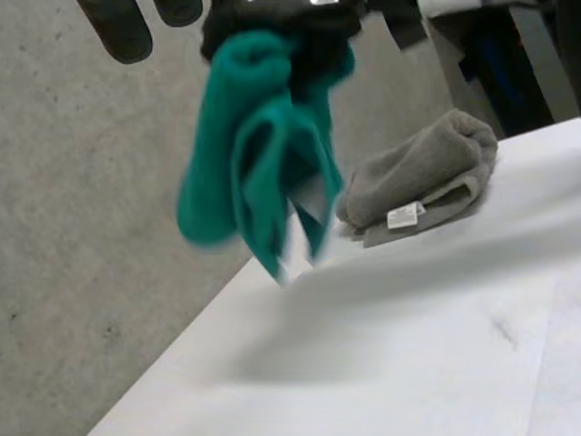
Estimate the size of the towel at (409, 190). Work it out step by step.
True size: about 22.4 cm
Opposite edges: (350, 226), (495, 140)
Apparent size = sqrt((495 - 350)^2 + (226 - 140)^2) = 169 px
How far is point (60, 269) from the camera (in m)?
0.669
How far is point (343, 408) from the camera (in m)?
0.442
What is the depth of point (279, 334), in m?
0.610
